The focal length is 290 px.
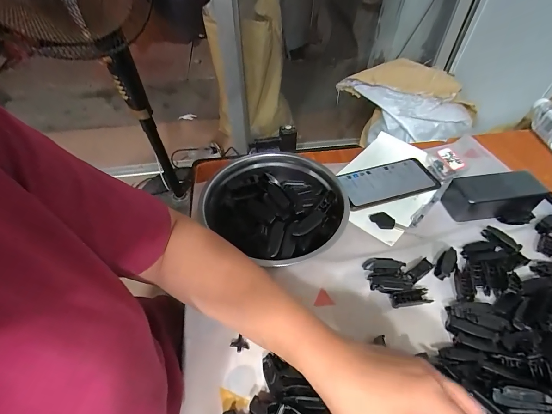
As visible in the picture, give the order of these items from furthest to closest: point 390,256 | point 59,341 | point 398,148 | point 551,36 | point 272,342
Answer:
point 551,36 > point 398,148 > point 390,256 > point 272,342 > point 59,341

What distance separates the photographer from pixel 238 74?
120.4cm

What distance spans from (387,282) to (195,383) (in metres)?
0.26

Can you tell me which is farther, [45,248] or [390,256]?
[390,256]

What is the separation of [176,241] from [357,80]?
1019 mm

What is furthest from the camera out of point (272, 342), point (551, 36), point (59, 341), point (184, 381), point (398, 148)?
point (551, 36)

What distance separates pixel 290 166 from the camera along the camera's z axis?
473 millimetres

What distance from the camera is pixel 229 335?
34.2cm

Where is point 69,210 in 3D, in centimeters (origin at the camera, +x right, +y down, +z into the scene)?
(-14.6, 0.3, 20.6)

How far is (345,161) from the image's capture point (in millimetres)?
541

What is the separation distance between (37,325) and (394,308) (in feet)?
1.15

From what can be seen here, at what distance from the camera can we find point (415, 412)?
0.602 ft

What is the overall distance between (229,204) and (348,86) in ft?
2.87

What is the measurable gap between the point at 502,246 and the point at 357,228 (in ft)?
0.65

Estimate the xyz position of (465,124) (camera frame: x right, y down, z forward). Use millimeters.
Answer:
(662, -289, 1017)

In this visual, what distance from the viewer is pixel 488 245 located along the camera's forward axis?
16.12 inches

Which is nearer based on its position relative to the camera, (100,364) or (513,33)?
(100,364)

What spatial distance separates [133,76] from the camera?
0.84m

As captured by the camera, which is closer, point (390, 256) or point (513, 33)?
point (390, 256)

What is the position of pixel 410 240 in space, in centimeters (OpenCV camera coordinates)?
(19.7, 4.9, 42.8)

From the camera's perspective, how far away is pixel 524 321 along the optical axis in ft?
1.11

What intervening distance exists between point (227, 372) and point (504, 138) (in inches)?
26.14

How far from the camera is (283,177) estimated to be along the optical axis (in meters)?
0.47
